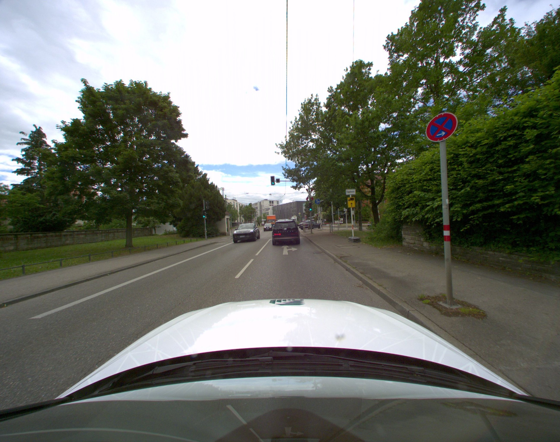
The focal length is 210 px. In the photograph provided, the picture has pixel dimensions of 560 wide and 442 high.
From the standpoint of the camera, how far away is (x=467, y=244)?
19.7ft

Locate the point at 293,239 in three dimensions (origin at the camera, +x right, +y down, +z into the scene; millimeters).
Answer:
(590, 1218, 13295)

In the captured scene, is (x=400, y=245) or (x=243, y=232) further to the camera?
(x=243, y=232)

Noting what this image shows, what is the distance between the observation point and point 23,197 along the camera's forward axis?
13005 mm

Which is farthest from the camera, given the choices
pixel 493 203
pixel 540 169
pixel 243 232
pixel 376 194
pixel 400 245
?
pixel 243 232

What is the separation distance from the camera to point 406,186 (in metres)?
6.90

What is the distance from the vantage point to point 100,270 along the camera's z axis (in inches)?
327

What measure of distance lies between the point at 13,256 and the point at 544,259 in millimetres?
23201

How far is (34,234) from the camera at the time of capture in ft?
51.5

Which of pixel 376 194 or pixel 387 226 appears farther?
pixel 376 194

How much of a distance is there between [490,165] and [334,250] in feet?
19.8

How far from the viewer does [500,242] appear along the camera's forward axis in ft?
17.1

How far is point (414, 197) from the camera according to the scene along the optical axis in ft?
22.6

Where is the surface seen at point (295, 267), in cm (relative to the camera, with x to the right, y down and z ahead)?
(39, 158, 709)

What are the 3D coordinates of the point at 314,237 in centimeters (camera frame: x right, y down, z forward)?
(240, 137, 1675)

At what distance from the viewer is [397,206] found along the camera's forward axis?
26.6ft

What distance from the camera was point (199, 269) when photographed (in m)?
7.23

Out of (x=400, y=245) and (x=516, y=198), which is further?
(x=400, y=245)

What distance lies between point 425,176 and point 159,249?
16236mm

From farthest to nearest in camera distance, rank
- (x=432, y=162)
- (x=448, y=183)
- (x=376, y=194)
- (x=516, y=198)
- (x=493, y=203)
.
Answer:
(x=376, y=194), (x=432, y=162), (x=448, y=183), (x=493, y=203), (x=516, y=198)

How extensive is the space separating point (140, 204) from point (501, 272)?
1664 centimetres

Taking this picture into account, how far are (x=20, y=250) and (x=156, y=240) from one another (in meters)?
9.63

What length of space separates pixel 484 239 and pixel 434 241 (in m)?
1.48
